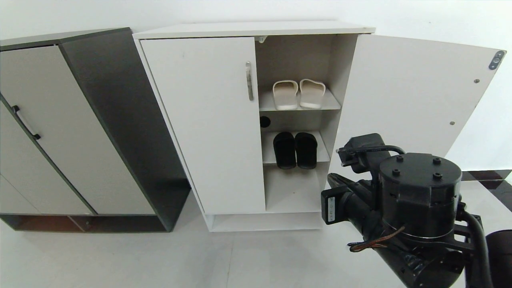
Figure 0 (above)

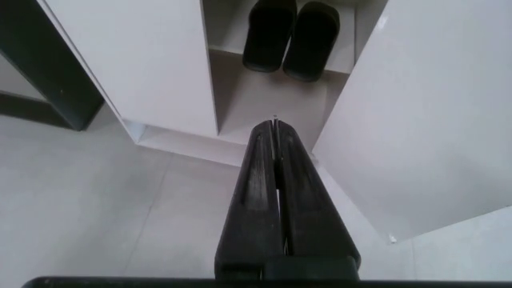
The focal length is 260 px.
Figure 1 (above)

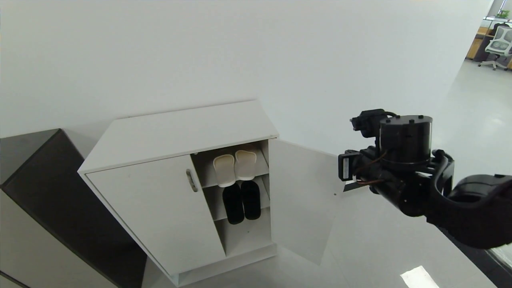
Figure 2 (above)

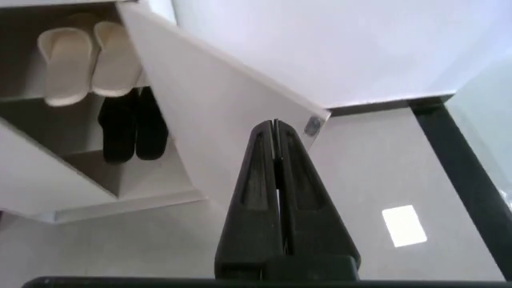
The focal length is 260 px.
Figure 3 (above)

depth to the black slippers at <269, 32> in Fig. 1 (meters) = 0.497
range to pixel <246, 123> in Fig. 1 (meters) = 0.690
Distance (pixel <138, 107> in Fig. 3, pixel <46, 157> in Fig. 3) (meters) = 0.213
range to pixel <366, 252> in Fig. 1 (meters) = 0.640
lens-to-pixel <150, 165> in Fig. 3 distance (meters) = 0.814
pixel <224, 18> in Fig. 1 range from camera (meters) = 0.526
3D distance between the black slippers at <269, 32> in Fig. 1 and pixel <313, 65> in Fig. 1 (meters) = 0.108
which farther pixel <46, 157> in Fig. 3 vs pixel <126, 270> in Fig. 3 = pixel <126, 270> in Fig. 3
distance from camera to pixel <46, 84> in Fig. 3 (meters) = 0.441
